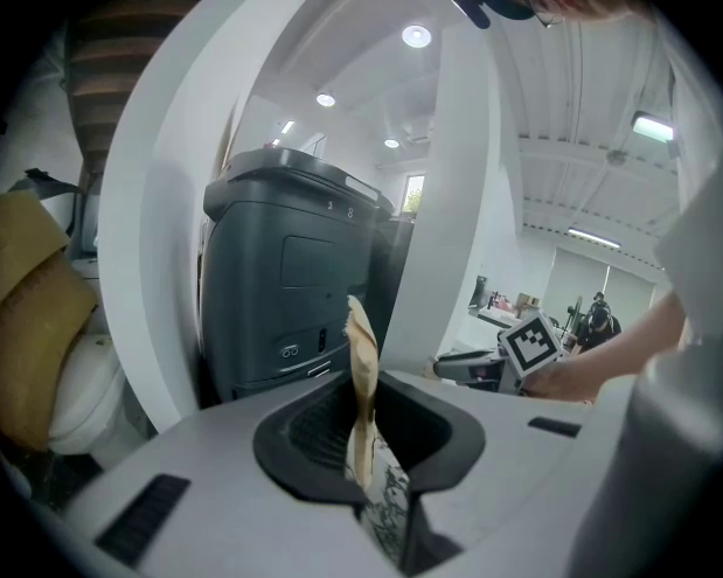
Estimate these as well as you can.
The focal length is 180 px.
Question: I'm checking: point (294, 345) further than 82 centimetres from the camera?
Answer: no

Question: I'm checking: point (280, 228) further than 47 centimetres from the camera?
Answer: no

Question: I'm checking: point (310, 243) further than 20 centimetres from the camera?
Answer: yes

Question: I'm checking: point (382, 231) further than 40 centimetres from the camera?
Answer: yes

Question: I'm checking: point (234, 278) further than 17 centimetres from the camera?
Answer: yes

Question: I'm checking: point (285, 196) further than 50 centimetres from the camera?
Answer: no

